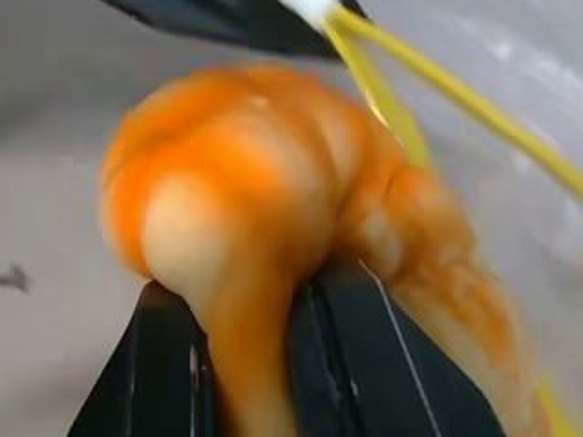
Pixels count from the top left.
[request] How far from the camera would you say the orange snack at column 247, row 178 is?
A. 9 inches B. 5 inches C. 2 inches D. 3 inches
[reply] D
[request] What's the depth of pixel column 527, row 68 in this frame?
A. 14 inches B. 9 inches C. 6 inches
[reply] B
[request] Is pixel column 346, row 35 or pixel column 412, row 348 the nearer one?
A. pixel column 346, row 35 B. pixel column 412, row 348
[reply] B
